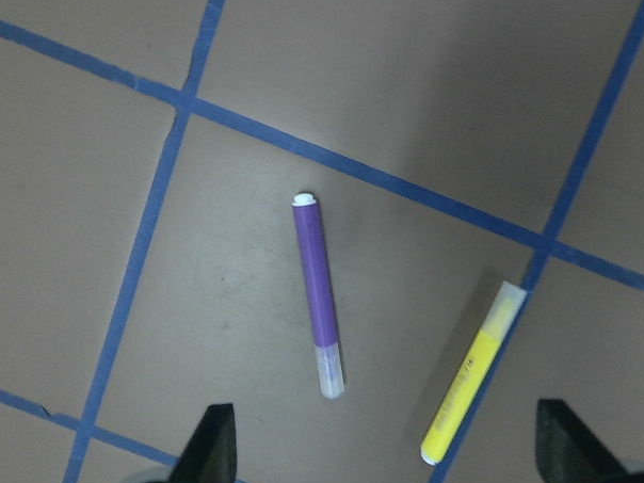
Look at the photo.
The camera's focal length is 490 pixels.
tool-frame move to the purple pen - 3 cm to the left, 0 cm up, 15 cm forward
